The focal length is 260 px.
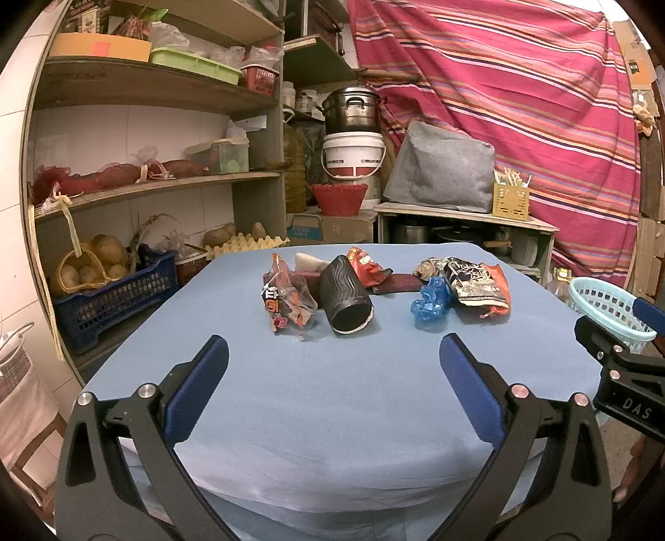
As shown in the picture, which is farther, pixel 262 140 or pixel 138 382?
pixel 262 140

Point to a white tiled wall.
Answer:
(103, 133)

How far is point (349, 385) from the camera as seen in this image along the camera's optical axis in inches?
9.14

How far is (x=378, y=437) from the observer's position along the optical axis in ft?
0.565

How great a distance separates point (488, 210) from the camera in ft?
2.874

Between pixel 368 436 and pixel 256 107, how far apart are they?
3.493ft

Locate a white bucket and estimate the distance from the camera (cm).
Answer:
[353, 156], 108.1 cm

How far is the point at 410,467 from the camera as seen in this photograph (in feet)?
0.465

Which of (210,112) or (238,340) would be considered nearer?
(238,340)

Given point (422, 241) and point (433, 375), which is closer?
point (433, 375)

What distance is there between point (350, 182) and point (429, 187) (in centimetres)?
35.6

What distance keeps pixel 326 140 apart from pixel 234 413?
3.901 feet

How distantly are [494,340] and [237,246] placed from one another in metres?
0.850

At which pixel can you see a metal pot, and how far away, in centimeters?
(351,108), 99.9 centimeters

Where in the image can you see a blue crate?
[112, 300]

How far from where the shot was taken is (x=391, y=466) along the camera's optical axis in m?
0.145

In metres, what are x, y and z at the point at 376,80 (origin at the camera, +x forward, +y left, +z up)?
(1.129, -0.244, 1.051)

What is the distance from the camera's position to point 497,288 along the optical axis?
0.306m

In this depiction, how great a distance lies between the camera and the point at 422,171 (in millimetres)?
971

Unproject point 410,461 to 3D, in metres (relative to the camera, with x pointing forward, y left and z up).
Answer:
(0.147, -0.058, -0.143)

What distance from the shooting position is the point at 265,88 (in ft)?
2.407
